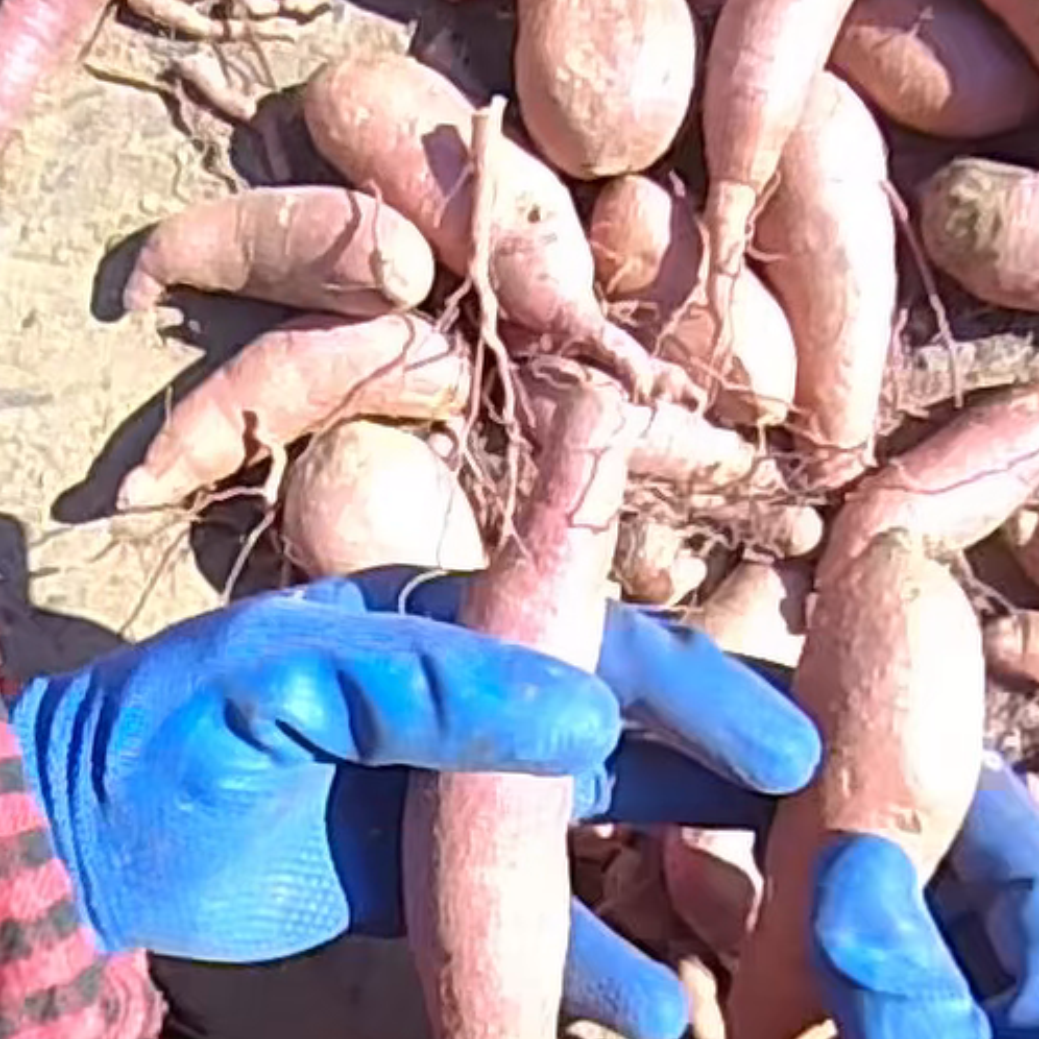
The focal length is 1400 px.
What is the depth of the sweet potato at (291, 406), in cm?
41.5
